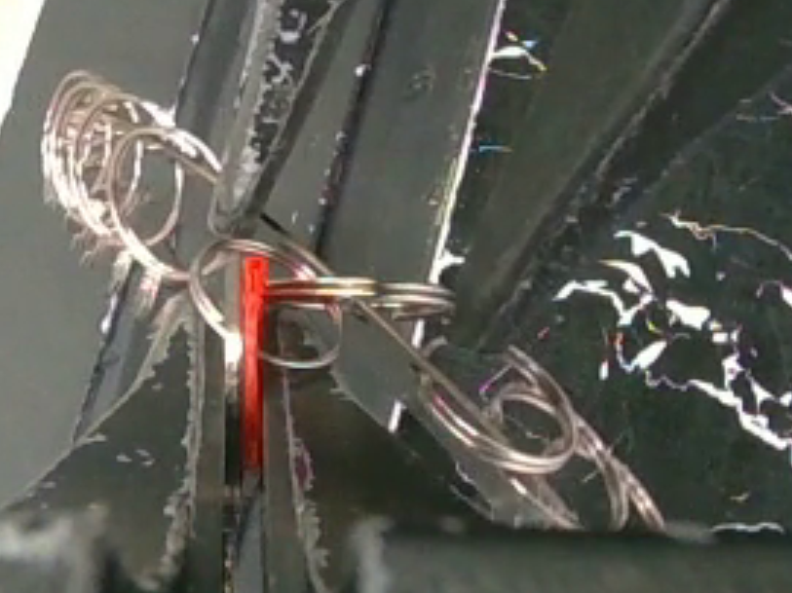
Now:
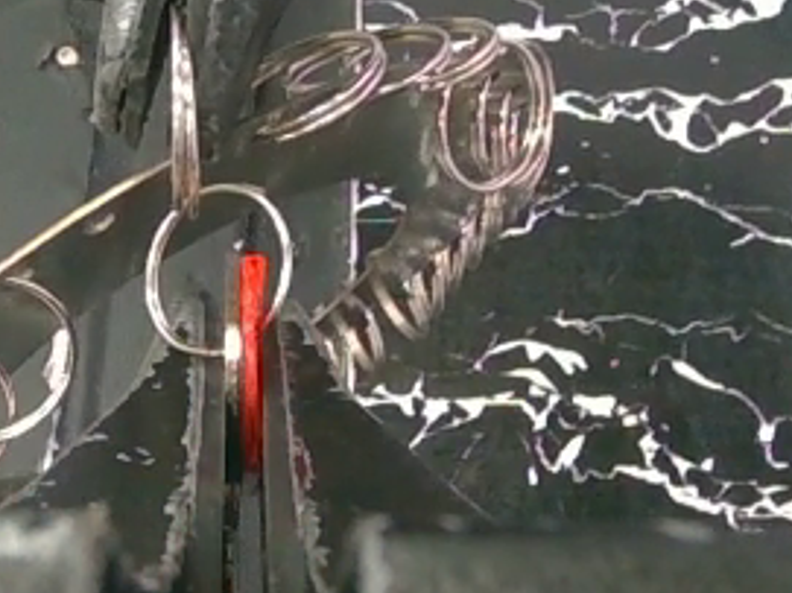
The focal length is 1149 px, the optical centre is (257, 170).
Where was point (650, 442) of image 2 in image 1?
[733, 363]
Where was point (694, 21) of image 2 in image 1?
out of view
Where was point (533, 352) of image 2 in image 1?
[638, 246]
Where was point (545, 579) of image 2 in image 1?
on the gripper
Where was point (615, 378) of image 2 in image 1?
[716, 291]
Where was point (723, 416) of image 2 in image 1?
out of view
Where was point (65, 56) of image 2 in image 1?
out of view
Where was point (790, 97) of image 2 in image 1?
out of view
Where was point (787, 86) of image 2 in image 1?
out of view
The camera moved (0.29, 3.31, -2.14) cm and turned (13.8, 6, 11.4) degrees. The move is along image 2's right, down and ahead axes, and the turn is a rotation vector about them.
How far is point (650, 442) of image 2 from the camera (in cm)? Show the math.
In image 1: (733, 363)
Lens distortion: small
Corrected for the turn = (733, 363) rotated by (-13.8, -6, -11.4) degrees = (679, 558)
Shift in y = 558 - 442 = 116 px
Pixels from centre = 558 - 170 = 388 px
Depth = (focal length · move down - pixels from centre · move ahead) / shift = (1149 · 3.31 - 388 · (-2.14)) / 116 = (3803.19 - (-830.32)) / 116 = 4633.51 / 116 = 39.9 cm
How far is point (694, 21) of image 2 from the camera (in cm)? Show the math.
In image 1: out of view, so can't triangulate
Estimated depth ≈ 47.8 cm
